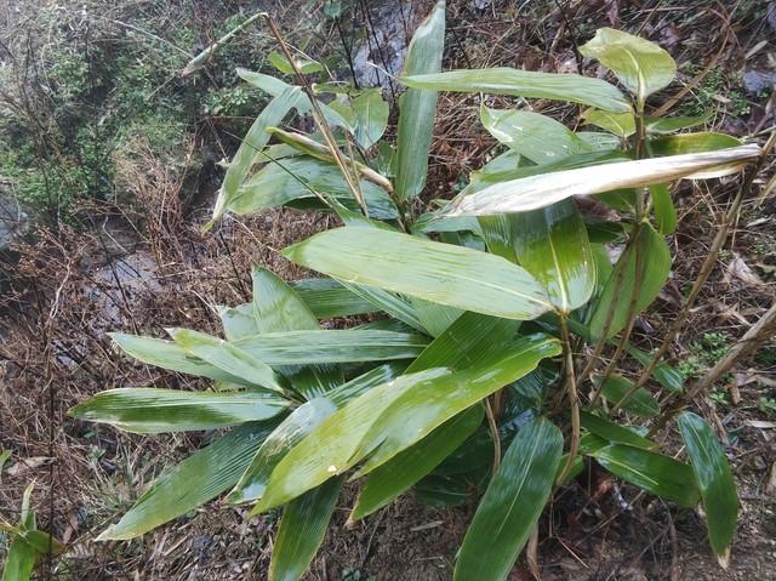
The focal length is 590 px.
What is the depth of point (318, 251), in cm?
54.5
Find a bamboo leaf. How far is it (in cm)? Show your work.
Location: (594, 182)
Edge pixels: (446, 209), (759, 151)
Apparent size = √((759 − 446)² + (209 − 151)²) = 318 px
Real size ≈ 25.0 cm
Depth = focal length × real size ÷ apparent size = 590 × 25.0 ÷ 318 = 46.4 cm
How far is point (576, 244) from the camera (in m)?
0.569
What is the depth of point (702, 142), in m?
0.584
